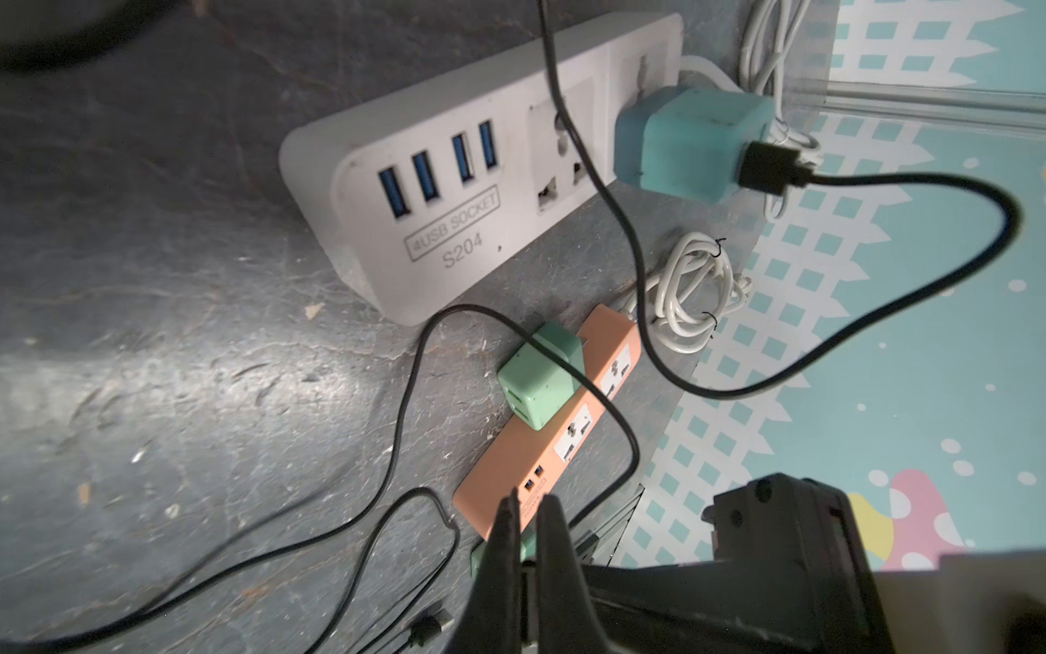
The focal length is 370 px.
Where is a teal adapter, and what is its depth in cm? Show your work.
Location: (684, 132)
Endpoints: (615, 132), (744, 150)
Size in the image = sqrt((744 - 615)**2 + (150 - 132)**2) = 130 px
Real size ~ 4.6 cm
Depth = focal length * real size / size in the image = 370 * 4.6 / 130 = 13.1 cm
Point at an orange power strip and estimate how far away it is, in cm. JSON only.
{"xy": [524, 459], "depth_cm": 21.7}
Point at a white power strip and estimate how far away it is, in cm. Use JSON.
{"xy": [437, 175], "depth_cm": 9.5}
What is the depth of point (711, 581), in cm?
11.9
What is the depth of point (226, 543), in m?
0.124
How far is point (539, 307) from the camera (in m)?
0.209
